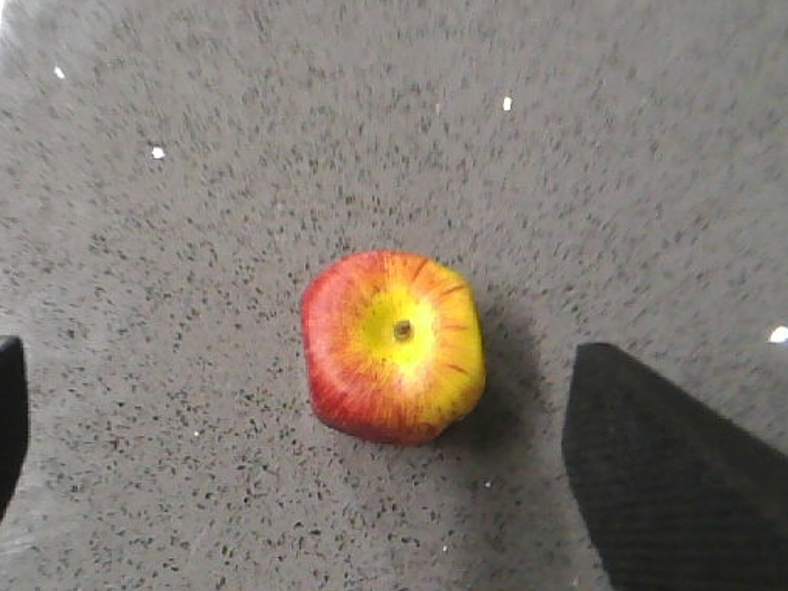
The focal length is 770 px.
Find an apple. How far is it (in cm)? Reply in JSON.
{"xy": [390, 317], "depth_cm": 26.4}
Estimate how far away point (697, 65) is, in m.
0.380
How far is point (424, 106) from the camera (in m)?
0.370
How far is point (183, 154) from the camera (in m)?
0.360
